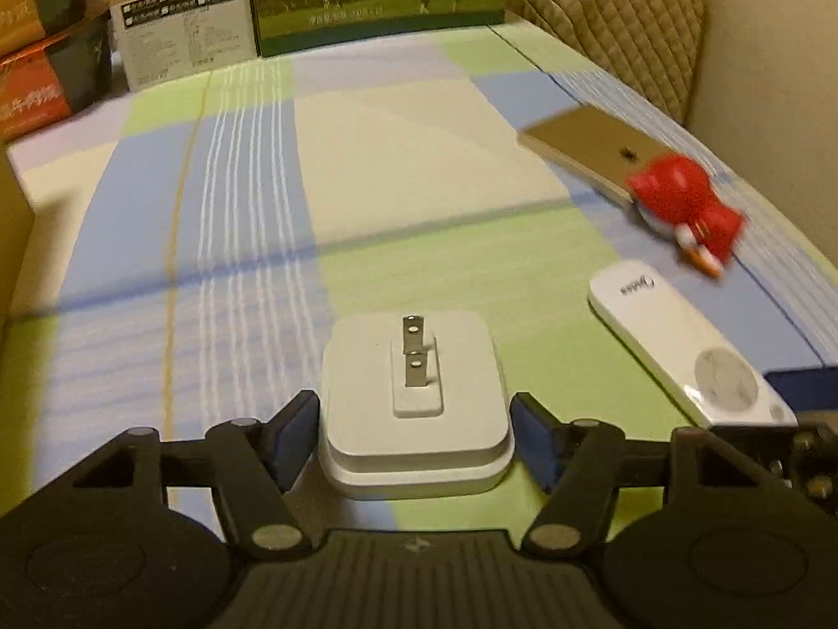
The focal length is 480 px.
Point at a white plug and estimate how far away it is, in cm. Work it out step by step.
Location: (415, 420)
Opposite edges: (322, 407), (506, 403)
Size in pixels = sqrt((506 - 322)^2 + (407 - 403)^2) = 184 px
Actual size: about 5.5 cm
Distance = focal length * actual size / size in pixels = 480 * 5.5 / 184 = 14.3 cm
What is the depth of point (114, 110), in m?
0.342
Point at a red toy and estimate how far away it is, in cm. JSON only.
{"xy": [674, 193], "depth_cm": 21.6}
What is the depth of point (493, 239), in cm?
23.3
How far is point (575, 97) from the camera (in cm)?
35.3
